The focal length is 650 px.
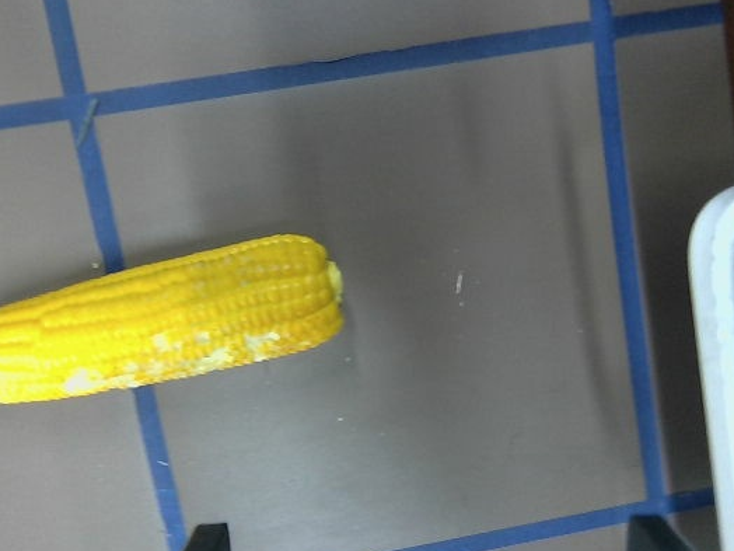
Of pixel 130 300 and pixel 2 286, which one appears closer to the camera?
pixel 130 300

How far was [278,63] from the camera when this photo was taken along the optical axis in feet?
0.964

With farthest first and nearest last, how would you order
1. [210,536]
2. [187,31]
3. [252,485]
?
1. [252,485]
2. [187,31]
3. [210,536]

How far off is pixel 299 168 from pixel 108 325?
107mm

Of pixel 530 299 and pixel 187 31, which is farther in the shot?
pixel 530 299

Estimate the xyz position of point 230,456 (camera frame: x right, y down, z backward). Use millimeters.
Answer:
(-66, 87, -311)

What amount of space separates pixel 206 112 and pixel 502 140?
0.136 m

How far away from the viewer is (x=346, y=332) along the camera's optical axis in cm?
30.9

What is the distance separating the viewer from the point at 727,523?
17.9cm

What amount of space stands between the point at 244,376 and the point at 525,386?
138 millimetres

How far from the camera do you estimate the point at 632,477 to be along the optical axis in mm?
329

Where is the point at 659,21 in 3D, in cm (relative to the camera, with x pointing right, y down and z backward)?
(13.6, -11.8, -30.7)

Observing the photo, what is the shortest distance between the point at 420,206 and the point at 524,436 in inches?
4.96

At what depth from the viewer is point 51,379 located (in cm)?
26.4

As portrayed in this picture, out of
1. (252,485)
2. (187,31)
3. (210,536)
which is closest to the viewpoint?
(210,536)

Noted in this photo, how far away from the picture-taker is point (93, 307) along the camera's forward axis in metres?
0.261

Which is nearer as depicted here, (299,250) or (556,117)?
(299,250)

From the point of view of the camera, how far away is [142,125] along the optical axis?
0.292m

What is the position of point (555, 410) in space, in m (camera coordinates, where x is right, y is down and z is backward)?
(0.094, 0.067, -0.322)

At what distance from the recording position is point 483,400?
1.044ft

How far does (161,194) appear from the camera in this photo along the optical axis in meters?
0.296

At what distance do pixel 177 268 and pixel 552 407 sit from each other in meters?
0.192

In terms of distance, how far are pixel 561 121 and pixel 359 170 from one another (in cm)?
9.8
